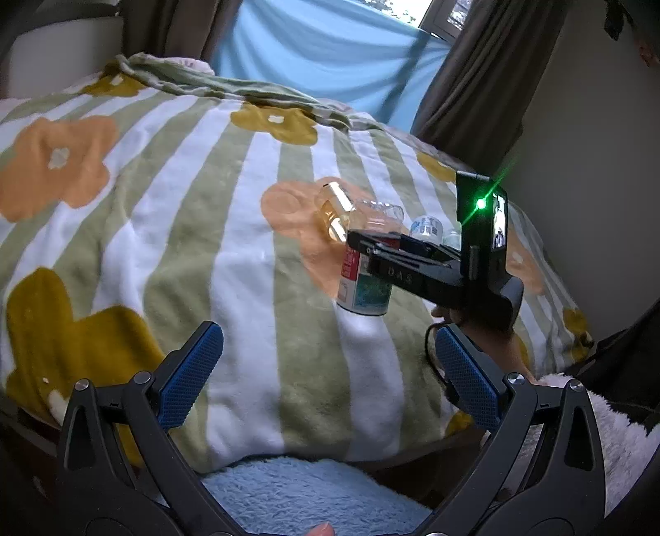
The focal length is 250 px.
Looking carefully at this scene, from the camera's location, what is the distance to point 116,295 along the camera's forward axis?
176 millimetres

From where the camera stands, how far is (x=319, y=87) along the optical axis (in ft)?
3.44

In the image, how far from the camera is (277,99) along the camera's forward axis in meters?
0.67

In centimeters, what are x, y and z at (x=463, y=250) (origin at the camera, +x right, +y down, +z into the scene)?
(9.9, -0.3, 17.2)

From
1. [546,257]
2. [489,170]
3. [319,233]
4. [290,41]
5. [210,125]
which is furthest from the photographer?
[489,170]

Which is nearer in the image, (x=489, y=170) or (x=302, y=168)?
(x=302, y=168)

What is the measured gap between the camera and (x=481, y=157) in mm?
1238

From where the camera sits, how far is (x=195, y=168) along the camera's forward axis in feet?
1.22

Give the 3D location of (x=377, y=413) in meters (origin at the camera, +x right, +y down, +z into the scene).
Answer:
(0.048, 0.164, 0.224)

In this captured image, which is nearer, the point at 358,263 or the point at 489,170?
the point at 358,263

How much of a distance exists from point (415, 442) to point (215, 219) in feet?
1.25

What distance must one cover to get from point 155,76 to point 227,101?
27.4 cm

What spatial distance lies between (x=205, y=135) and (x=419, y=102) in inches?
48.24

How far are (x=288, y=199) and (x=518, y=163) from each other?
136.8 cm

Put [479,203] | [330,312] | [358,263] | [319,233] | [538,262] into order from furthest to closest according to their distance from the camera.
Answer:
1. [538,262]
2. [319,233]
3. [330,312]
4. [358,263]
5. [479,203]

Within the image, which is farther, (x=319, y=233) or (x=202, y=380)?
(x=319, y=233)

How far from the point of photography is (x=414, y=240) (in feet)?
0.94

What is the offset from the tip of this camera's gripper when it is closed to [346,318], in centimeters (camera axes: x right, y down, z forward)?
(1.8, 3.9, 15.6)

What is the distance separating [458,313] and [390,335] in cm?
12.9

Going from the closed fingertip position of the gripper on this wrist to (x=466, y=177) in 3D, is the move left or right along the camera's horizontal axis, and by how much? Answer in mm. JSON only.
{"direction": "right", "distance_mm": 101}

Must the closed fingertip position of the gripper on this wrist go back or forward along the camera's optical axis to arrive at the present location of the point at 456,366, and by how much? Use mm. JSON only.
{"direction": "back", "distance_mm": 41}

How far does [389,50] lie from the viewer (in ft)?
3.11

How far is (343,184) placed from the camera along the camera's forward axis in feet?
1.69

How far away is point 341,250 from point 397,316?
12.3cm

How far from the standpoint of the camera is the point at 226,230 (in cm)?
30.9

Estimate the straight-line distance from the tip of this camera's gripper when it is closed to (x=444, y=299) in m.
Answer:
0.09

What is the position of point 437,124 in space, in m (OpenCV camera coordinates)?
(0.546, -0.665, 1.099)
